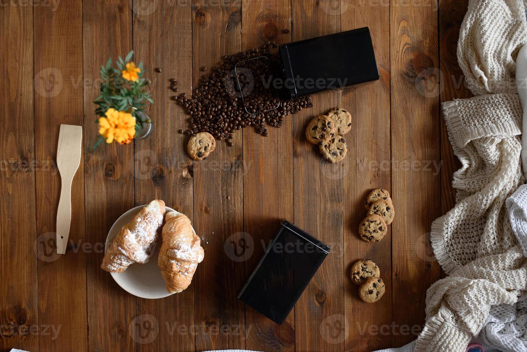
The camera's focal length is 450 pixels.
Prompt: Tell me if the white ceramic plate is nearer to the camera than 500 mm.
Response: no

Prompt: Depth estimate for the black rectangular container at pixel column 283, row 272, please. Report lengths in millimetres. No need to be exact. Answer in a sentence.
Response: Looking through the camera, the black rectangular container at pixel column 283, row 272 is about 939 mm away.

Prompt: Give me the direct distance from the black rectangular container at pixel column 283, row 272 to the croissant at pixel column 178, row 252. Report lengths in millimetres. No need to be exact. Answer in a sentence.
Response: Going straight from the black rectangular container at pixel column 283, row 272 to the croissant at pixel column 178, row 252 covers 223 mm.

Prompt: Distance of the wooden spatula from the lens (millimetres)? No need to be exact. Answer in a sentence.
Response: The wooden spatula has a depth from the camera of 987 mm.

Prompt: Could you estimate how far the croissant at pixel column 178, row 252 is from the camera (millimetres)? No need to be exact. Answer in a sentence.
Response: The camera is separated from the croissant at pixel column 178, row 252 by 870 mm.

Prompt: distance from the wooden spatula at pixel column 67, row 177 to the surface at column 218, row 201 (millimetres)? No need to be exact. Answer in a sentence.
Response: The Euclidean distance from the wooden spatula at pixel column 67, row 177 to the surface at column 218, row 201 measures 336 mm.

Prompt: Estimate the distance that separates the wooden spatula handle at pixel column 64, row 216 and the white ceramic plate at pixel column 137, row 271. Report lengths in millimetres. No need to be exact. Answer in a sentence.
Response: The estimated distance from the white ceramic plate at pixel column 137, row 271 to the wooden spatula handle at pixel column 64, row 216 is 208 mm.

